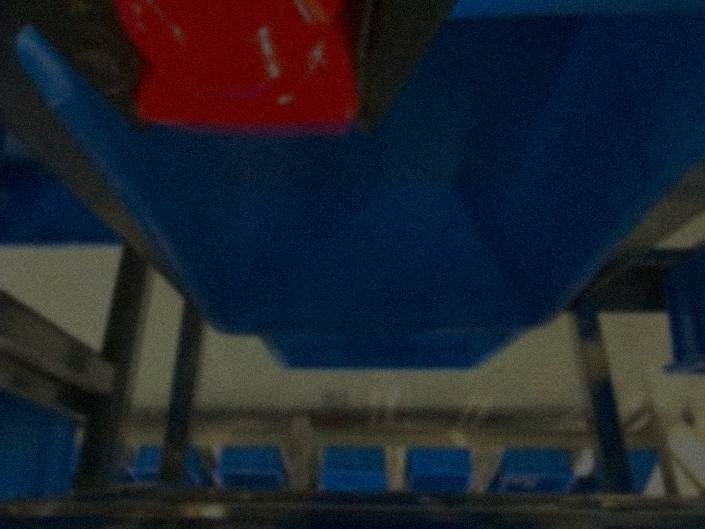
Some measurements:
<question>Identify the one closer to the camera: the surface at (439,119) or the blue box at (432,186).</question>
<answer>The surface at (439,119).</answer>
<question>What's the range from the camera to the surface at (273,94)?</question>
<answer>About 8.2 cm.</answer>
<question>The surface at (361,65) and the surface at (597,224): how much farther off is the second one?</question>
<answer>About 38.1 cm.</answer>
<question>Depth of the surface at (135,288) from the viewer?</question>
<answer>About 106.6 cm.</answer>
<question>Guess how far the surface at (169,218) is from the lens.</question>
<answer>About 44.0 cm.</answer>
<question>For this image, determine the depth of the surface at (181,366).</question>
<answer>About 104.8 cm.</answer>
